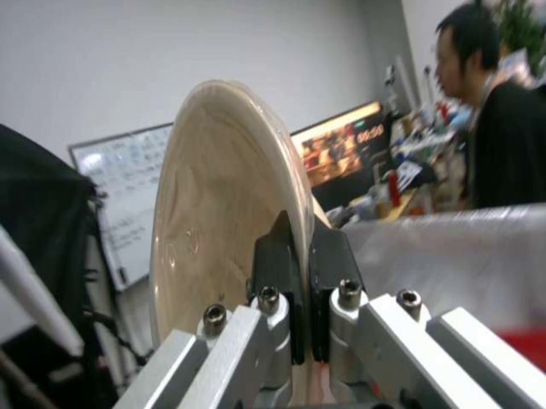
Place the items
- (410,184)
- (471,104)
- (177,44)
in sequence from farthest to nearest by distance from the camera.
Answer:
(177,44)
(410,184)
(471,104)

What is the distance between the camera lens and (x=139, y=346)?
237.8 centimetres

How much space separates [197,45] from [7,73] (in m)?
1.580

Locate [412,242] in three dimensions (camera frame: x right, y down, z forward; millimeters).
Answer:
(172, 33, 342)

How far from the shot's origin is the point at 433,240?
0.325 meters

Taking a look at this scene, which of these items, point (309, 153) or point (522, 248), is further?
point (309, 153)

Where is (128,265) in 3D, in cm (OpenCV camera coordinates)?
(-115.3, 34.8, 218.6)

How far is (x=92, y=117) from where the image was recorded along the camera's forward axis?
2.213m

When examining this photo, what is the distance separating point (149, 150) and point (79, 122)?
0.523 metres

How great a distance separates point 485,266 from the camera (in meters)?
0.294

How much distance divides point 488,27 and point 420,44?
14.393 feet

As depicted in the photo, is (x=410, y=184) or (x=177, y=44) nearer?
(x=410, y=184)

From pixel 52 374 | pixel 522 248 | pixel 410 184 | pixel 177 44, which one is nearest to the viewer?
pixel 522 248

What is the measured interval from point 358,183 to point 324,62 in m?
3.503

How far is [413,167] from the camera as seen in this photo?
1.702 meters

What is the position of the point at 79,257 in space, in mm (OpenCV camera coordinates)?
(-676, 130, 957)

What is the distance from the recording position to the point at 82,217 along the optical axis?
1003mm

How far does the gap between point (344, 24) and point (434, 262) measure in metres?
5.451

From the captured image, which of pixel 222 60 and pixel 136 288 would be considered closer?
pixel 136 288

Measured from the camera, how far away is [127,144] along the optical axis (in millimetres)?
2266

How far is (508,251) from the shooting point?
0.925 feet

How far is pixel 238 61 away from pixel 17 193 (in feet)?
9.140

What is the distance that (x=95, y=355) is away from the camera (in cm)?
180.8
